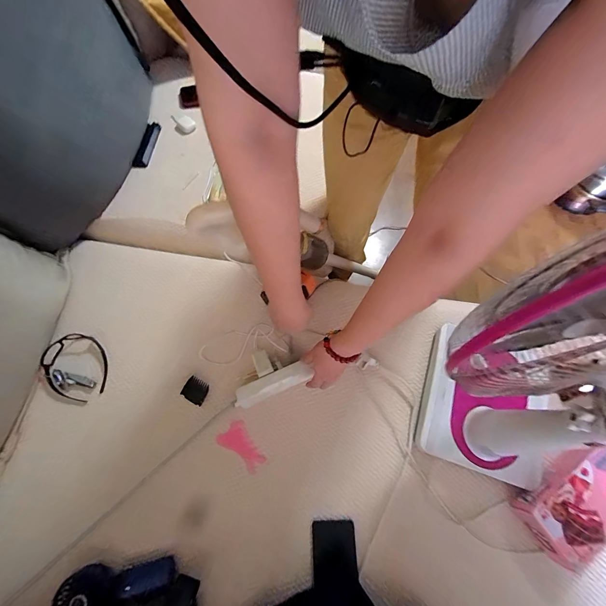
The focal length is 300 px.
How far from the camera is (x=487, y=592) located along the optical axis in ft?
1.852

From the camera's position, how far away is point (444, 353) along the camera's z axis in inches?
25.37

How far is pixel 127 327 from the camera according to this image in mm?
698

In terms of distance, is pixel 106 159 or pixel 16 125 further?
pixel 106 159

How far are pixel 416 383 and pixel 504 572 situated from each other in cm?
37.4

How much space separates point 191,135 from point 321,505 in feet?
3.297

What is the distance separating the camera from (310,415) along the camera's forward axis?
0.646 metres

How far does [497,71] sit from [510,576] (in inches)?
31.97

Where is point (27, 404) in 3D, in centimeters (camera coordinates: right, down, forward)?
(-57.4, 21.2, 63.1)

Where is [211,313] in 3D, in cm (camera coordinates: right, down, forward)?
(-21.2, 2.5, 69.6)

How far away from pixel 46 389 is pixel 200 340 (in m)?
0.334

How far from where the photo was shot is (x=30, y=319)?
2.056ft

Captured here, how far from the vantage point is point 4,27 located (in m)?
0.575

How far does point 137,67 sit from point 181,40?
0.159 meters

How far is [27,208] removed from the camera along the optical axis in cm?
65.6

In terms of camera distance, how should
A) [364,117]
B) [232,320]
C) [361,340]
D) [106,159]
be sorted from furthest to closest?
1. [106,159]
2. [232,320]
3. [364,117]
4. [361,340]

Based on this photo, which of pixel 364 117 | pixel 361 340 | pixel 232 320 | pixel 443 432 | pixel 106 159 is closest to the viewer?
pixel 361 340

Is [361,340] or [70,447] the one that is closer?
[361,340]

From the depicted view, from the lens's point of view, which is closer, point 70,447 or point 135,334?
point 70,447

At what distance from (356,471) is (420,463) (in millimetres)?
130

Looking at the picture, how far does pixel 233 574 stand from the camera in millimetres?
529

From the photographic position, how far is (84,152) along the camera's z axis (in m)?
0.746

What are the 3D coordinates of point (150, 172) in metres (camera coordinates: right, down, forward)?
(-0.426, -0.366, 0.846)
